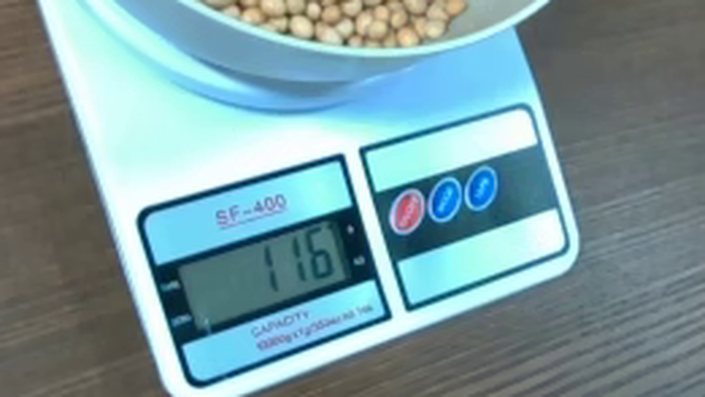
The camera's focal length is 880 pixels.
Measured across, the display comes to 20mm.
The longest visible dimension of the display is 50mm.
